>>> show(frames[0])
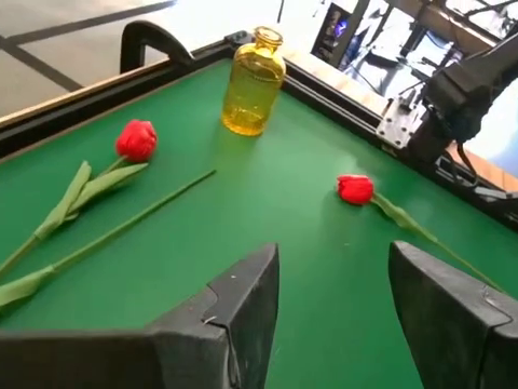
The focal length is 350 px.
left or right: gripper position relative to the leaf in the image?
Right.
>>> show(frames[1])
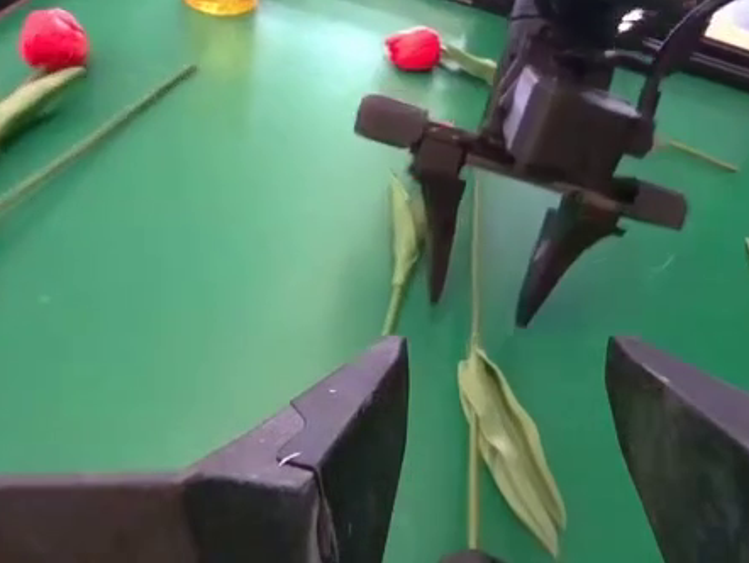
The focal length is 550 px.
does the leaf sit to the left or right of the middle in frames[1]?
Right.
